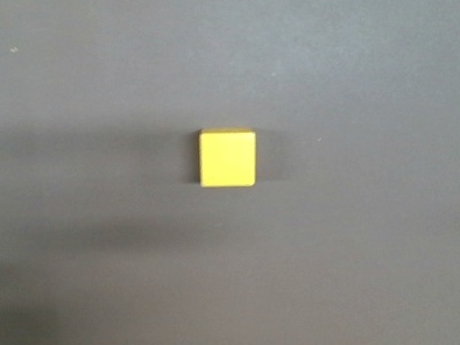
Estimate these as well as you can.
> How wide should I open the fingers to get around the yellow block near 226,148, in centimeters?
5 cm
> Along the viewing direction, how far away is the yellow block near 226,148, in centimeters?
43 cm
